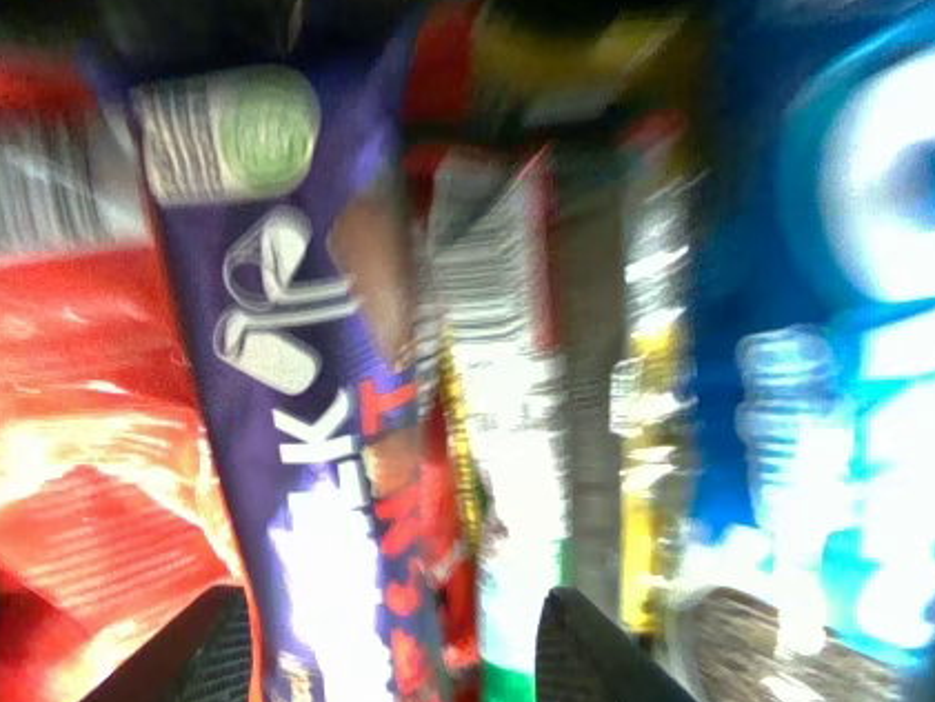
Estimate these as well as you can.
Tell me how the hand must move, in its own frame, to be at the blue Oreo pack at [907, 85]. (in centimetres) Roughly is fine. Digits only. Positive means right and down and forward.
Answer: 6, -7, 2
